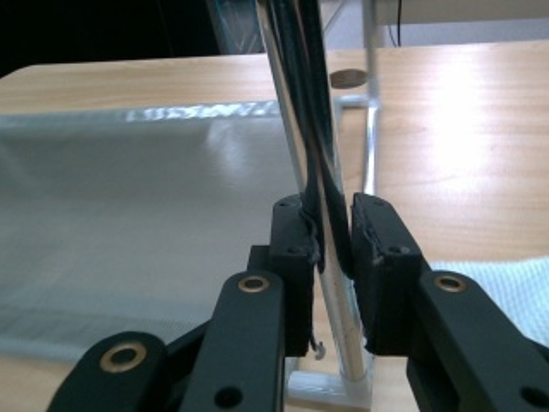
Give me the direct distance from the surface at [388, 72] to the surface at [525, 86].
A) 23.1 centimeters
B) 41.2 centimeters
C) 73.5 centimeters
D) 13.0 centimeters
D)
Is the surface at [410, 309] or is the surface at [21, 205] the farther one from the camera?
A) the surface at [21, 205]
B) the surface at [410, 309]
A)
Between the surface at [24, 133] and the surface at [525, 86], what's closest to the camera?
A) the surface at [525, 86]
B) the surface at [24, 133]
A)
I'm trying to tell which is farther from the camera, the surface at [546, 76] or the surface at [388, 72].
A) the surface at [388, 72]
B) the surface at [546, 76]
A)
